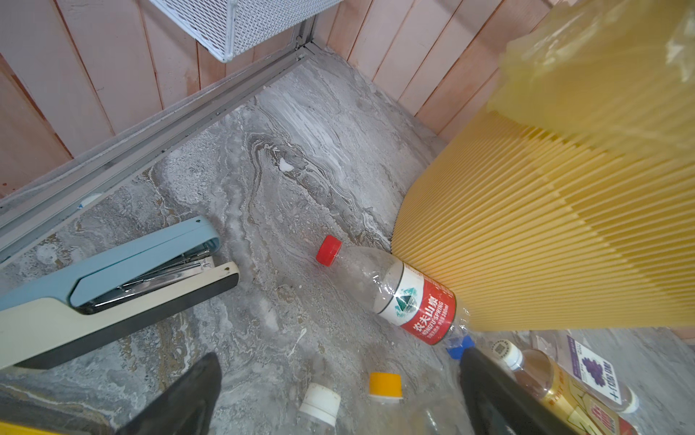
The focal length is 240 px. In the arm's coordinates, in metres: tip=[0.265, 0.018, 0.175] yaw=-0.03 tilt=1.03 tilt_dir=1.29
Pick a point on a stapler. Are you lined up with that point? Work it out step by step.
Stapler: at (112, 278)
Going straight down, the gripper lands at: (269, 370)
Error right in the picture ≈ -0.130 m
Error up in the picture ≈ 0.058 m
Picture right, in the arm's axes = (cos(yaw), sin(yaw)) = (cos(-0.03), sin(-0.03)) = (1.000, -0.030)
Picture up, in the arm's axes = (-sin(yaw), cos(yaw)) = (0.030, 1.000)
Move = error right · picture right + error up · picture up = -0.130 · (1.000, -0.030) + 0.058 · (0.030, 1.000) = (-0.128, 0.062) m
Goal = tip + move = (0.265, 0.018) + (-0.128, 0.062) = (0.137, 0.080) m
Distance to move = √((-0.128)² + 0.062²) = 0.142 m
Lined up (within 0.02 m)? 0.142 ≥ 0.02, so no
